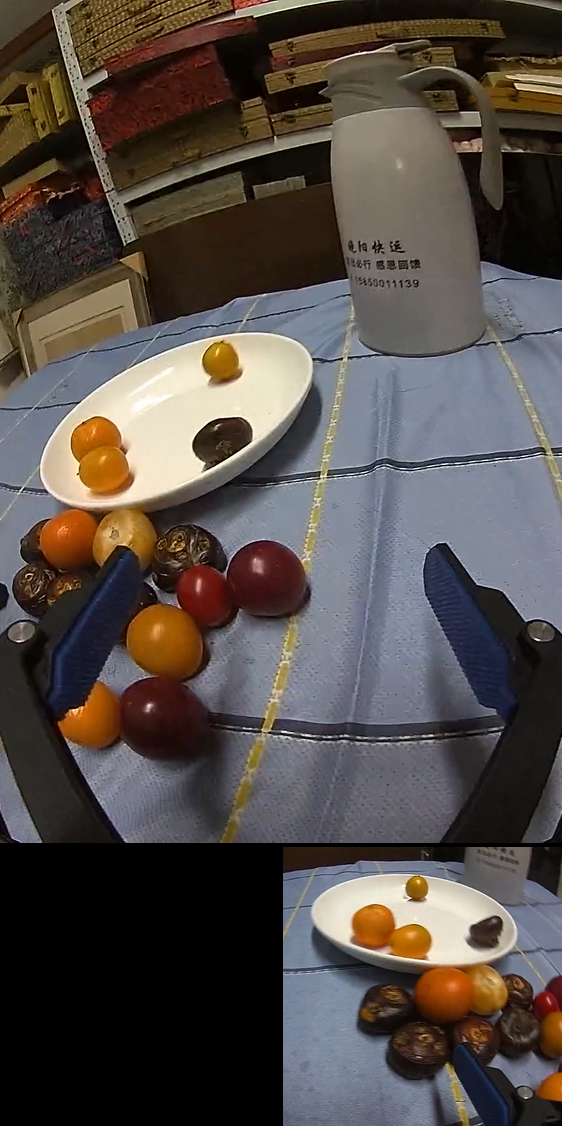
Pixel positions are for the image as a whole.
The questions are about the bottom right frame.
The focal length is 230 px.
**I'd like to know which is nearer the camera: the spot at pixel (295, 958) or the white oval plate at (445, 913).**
The spot at pixel (295, 958).

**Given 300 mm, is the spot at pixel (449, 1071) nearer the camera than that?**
Yes.

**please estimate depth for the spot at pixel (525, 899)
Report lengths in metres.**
Approx. 0.466 m.

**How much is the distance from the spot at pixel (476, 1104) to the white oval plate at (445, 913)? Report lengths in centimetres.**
Approx. 28.4 cm.

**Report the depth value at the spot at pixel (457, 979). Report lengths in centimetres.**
Approx. 16.3 cm.

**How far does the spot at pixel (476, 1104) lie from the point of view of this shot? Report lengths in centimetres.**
Approx. 9.0 cm.

